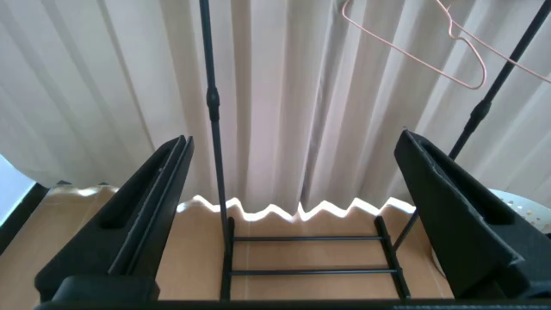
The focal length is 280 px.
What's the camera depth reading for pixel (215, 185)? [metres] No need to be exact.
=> 1.4
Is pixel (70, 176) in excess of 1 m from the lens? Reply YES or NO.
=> YES
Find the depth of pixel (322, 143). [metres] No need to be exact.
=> 1.2
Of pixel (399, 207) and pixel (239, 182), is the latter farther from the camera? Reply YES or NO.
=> NO
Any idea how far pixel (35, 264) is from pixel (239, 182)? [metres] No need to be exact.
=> 1.0
